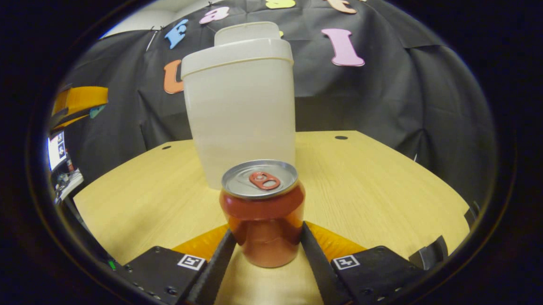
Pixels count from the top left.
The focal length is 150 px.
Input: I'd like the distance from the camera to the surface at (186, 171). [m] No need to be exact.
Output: Around 0.38 meters
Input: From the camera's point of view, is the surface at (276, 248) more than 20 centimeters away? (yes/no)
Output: No
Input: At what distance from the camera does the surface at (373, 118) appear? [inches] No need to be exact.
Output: Around 23 inches
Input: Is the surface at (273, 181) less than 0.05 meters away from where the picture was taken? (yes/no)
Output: No
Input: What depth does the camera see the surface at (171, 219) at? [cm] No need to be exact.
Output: Around 19 centimeters
